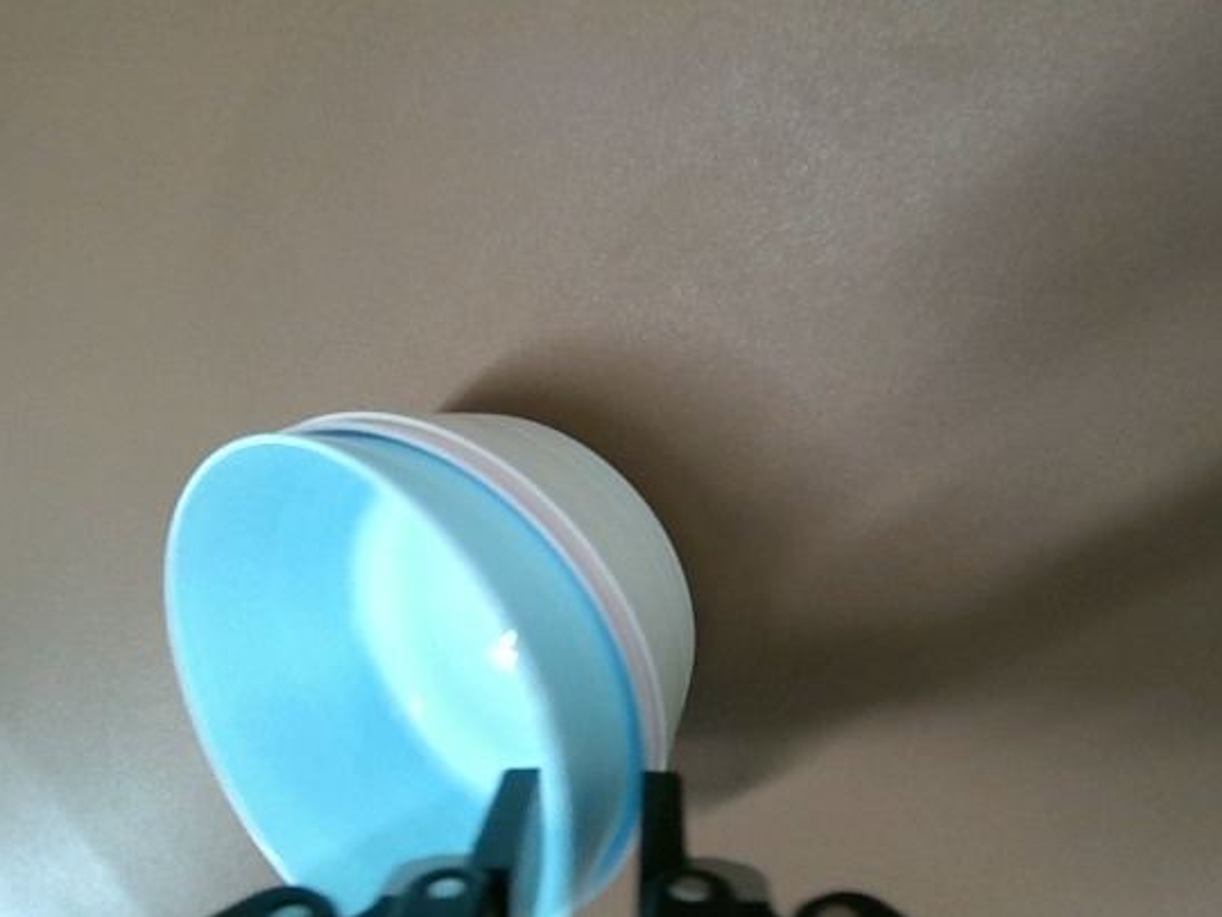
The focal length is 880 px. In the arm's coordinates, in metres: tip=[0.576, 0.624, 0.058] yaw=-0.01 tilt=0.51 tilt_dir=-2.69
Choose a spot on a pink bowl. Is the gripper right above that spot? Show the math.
Pink bowl: at (612, 603)
Where the gripper would land: (593, 825)
Error right in the picture ≈ -0.002 m
Error up in the picture ≈ 0.039 m
Picture right, in the arm's axes = (cos(yaw), sin(yaw)) = (cos(-0.01), sin(-0.01)) = (1.000, -0.010)
Picture up, in the arm's axes = (-sin(yaw), cos(yaw)) = (0.010, 1.000)
Move = error right * picture right + error up * picture up = -0.002 * (1.000, -0.010) + 0.039 * (0.010, 1.000) = (-0.002, 0.039) m
New position = tip + move = (0.576, 0.624) + (-0.002, 0.039) = (0.574, 0.663) m
Length of the move = sqrt((-0.002)^2 + 0.039^2) = 0.039 m
Lined up (within 0.02 m)? 0.039 >= 0.02, so no
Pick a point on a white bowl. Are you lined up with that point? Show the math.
White bowl: at (623, 537)
Where the gripper would land: (593, 825)
Error right in the picture ≈ -0.009 m, after correcting for the viewing angle (in raw pixels, the point is right of the landing spot)
Error up in the picture ≈ 0.044 m
Picture right, in the arm's axes = (cos(yaw), sin(yaw)) = (cos(-0.01), sin(-0.01)) = (1.000, -0.010)
Picture up, in the arm's axes = (-sin(yaw), cos(yaw)) = (0.010, 1.000)
Move = error right * picture right + error up * picture up = -0.009 * (1.000, -0.010) + 0.044 * (0.010, 1.000) = (-0.009, 0.044) m
New position = tip + move = (0.576, 0.624) + (-0.009, 0.044) = (0.567, 0.668) m
Length of the move = sqrt((-0.009)^2 + 0.044^2) = 0.045 m
Lined up (within 0.02 m)? 0.045 >= 0.02, so no
